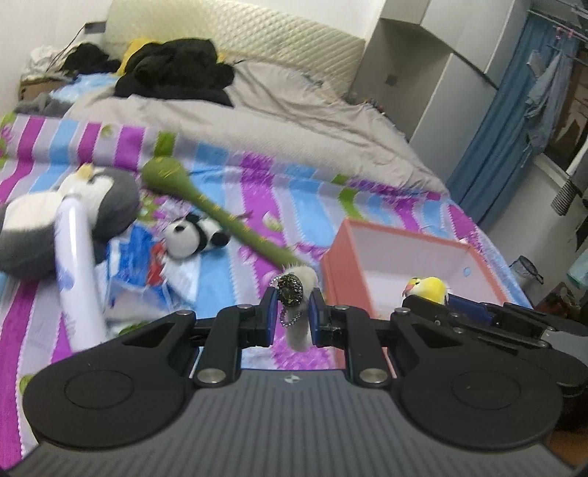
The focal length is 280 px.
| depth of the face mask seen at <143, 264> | 33.5 centimetres |
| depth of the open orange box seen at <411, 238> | 49.8 centimetres |
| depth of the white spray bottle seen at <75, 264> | 26.7 centimetres |
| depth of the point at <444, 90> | 158.3 centimetres |
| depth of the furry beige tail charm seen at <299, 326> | 13.6 centimetres |
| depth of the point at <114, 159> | 52.7 centimetres |
